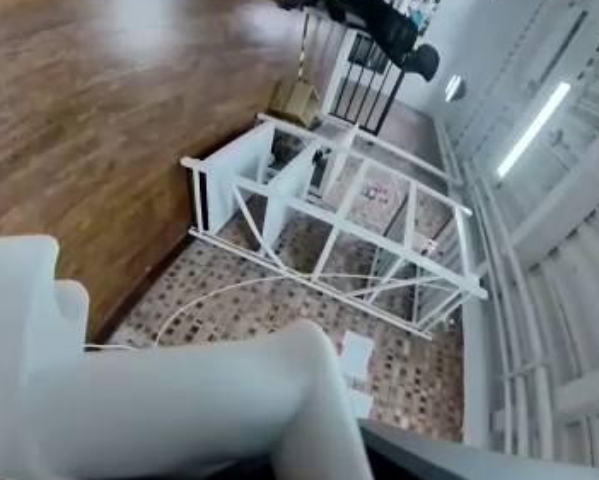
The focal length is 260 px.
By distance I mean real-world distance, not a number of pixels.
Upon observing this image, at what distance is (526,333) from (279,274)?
1.908 m

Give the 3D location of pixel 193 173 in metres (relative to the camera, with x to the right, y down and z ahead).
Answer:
(-0.627, -0.408, 1.522)

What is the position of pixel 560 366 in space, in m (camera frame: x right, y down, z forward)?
(1.938, 0.840, 1.197)

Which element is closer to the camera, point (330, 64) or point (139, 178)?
point (139, 178)

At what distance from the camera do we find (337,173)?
2.729m

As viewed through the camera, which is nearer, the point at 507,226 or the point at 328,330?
the point at 328,330

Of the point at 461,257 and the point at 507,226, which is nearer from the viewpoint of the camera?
the point at 461,257

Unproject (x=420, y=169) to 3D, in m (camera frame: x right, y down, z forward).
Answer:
(2.034, -1.262, 4.179)

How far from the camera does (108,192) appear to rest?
1.070 meters

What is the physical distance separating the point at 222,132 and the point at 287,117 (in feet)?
2.589

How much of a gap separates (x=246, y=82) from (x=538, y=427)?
9.610 feet

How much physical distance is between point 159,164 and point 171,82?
42.4 cm

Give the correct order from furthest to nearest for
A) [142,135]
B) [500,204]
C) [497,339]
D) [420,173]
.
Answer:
[420,173] > [500,204] > [497,339] > [142,135]

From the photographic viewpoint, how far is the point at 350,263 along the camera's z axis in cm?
205.7

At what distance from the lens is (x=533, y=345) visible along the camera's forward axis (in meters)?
1.217

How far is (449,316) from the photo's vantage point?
6.244ft

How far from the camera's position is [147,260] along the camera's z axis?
1.526 meters

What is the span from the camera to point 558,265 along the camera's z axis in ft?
5.542

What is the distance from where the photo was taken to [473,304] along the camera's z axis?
2.089 metres

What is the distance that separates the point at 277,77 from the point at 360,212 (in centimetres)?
145.4

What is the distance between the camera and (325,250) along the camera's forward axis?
1605mm

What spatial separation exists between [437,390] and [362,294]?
0.876m

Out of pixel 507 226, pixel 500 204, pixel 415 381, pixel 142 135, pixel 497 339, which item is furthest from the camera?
pixel 500 204
